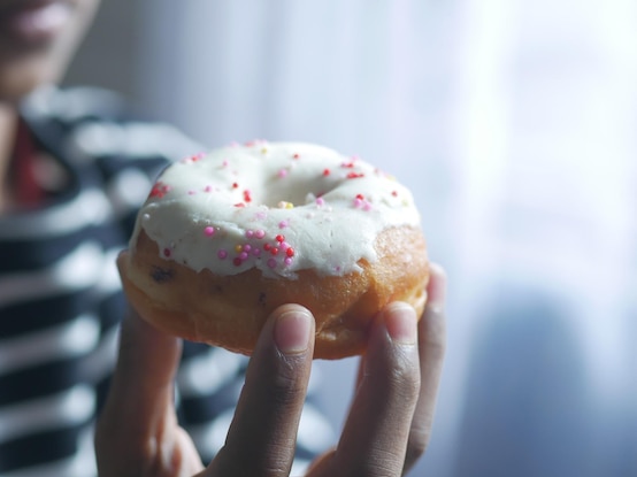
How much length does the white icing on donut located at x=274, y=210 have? 8 centimetres
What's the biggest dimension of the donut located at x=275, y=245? 8 centimetres
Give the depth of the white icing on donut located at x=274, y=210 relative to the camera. 29 centimetres
